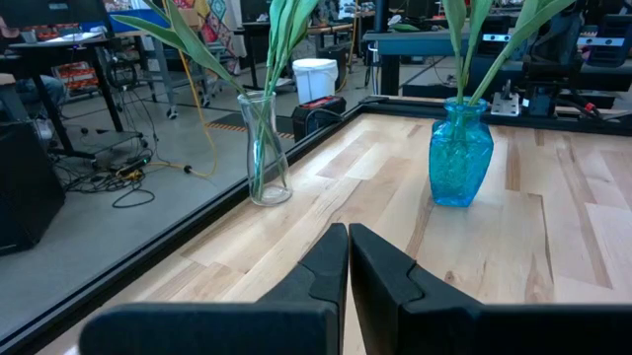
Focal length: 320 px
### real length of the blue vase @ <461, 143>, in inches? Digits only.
5.1

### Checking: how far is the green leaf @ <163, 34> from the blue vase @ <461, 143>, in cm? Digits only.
32.2

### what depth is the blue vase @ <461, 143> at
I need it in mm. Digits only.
358

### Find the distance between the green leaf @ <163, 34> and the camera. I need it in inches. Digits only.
11.2

